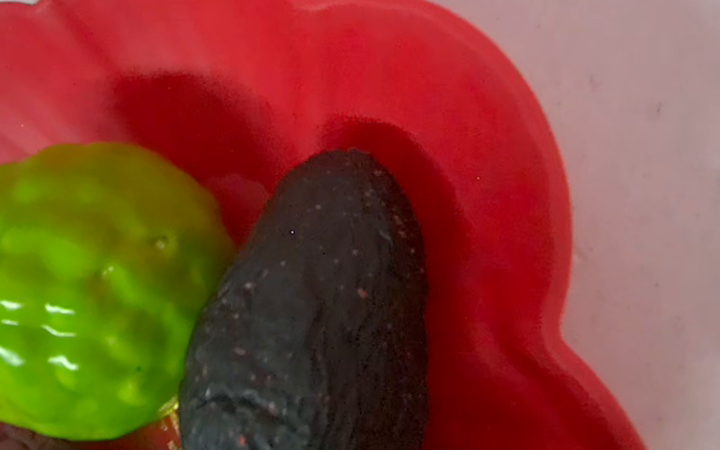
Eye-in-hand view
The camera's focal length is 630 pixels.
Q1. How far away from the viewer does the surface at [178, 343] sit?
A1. 0.161 metres.

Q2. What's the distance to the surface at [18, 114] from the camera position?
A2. 0.211 metres.

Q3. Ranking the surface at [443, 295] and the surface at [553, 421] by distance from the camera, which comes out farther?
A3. The surface at [443, 295].

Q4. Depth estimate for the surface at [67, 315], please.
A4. 0.149 metres.

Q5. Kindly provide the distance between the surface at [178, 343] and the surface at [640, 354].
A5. 0.115 metres.

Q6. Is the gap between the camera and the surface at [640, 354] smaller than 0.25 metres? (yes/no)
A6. Yes.

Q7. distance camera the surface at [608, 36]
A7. 0.165 metres.

